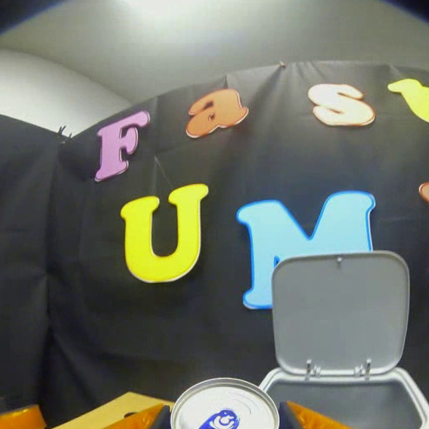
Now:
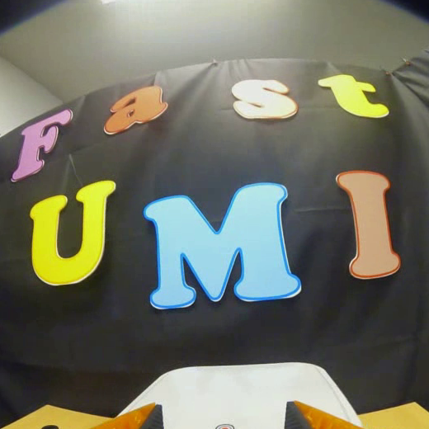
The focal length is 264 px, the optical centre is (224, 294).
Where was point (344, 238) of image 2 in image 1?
[426, 248]
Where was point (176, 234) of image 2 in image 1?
[270, 238]
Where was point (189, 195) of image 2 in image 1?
[280, 201]
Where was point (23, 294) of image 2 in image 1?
[112, 289]
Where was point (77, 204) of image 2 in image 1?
[170, 205]
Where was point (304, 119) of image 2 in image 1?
[382, 126]
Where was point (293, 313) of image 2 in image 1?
hidden
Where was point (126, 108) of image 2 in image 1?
[205, 111]
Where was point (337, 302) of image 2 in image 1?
[415, 308]
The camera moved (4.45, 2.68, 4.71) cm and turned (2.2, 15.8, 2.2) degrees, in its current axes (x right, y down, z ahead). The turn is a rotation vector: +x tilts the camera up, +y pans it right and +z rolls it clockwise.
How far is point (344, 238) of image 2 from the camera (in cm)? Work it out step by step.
In image 1: (426, 248)
Lens distortion: too large to triangulate
Estimated depth ≈ 56.2 cm
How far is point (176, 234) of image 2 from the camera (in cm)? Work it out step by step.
In image 1: (270, 238)
Lens distortion: too large to triangulate
Estimated depth ≈ 58.2 cm
